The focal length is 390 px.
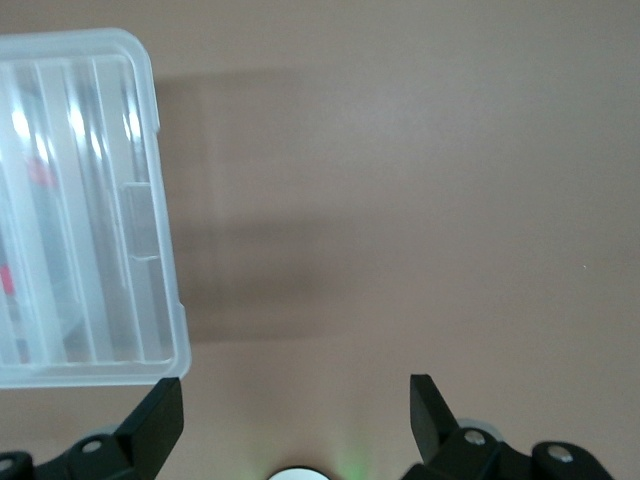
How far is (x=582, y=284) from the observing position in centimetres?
60.3

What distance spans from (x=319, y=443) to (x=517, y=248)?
47.1cm

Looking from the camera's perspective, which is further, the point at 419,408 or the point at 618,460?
the point at 618,460

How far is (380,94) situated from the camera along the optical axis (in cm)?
55.9

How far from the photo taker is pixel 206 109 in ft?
1.879

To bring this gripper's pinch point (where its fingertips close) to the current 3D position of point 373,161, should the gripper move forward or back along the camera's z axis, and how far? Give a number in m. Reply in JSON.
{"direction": "forward", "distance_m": 0.415}

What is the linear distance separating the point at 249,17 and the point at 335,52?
13.2 cm

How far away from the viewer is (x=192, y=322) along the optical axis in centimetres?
64.3

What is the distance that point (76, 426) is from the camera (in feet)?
2.281

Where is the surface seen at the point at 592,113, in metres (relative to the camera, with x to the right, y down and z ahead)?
(0.389, -0.185, 0.552)

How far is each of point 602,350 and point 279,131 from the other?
623 millimetres

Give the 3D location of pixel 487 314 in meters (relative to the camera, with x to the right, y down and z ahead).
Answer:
(0.265, 0.117, 0.620)

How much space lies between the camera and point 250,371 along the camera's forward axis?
2.157 ft

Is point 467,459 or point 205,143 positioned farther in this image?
point 205,143

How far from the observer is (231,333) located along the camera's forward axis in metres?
0.644

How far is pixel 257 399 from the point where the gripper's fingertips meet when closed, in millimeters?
557

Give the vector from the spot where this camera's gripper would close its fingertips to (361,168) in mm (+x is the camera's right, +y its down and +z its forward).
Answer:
(69, -169, 418)

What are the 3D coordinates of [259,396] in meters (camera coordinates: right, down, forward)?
(-0.109, 0.268, 0.666)

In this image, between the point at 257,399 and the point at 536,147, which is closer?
the point at 536,147

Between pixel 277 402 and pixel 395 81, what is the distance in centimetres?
55.3

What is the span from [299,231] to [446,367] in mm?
332

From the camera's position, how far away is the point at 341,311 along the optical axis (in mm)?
629

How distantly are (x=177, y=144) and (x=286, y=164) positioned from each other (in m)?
0.169

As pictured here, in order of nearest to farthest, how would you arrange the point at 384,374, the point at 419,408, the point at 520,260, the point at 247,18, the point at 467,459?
1. the point at 467,459
2. the point at 419,408
3. the point at 247,18
4. the point at 520,260
5. the point at 384,374

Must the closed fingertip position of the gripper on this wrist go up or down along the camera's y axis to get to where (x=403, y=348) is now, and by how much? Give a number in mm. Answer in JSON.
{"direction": "down", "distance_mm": 117}

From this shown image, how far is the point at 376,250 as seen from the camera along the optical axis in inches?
23.85

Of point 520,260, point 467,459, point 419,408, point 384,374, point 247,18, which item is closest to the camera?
point 467,459
